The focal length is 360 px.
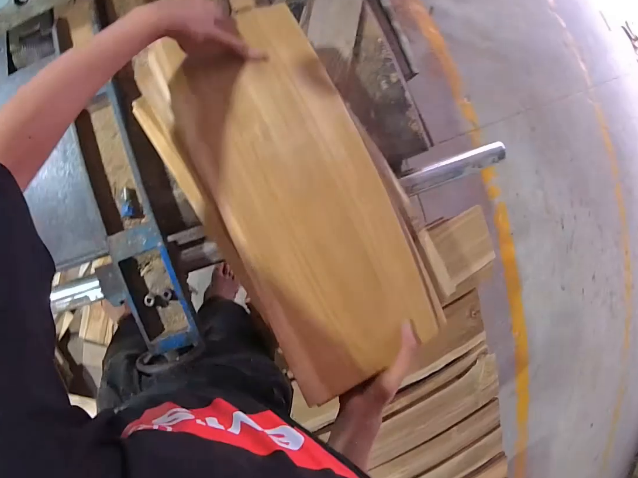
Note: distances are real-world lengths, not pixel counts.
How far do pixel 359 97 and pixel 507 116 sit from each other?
158.2 cm

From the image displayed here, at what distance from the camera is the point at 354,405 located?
0.42 metres

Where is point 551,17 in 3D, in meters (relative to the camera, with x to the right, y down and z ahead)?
(1.832, -1.539, 1.868)

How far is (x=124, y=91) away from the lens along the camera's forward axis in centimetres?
47.9

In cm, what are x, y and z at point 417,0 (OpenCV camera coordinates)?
(59.6, -125.1, 158.0)

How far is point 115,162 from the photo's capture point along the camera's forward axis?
1.541 ft

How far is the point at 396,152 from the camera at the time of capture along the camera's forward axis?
1.990 ft

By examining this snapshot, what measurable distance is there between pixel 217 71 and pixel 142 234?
0.821ft

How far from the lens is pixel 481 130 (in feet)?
5.50

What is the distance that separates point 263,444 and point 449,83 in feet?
6.00

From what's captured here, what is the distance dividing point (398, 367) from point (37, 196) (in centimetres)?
59.8

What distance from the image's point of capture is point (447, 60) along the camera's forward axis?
5.368 feet

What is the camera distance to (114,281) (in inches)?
19.33

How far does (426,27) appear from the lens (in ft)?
5.25

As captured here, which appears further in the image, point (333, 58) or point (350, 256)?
point (333, 58)

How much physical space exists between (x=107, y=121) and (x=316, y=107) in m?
0.31

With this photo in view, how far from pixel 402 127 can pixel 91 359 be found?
1400 mm

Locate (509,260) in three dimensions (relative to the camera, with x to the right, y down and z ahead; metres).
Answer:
(1.041, 0.128, 1.753)

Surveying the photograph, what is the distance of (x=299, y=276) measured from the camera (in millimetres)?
412
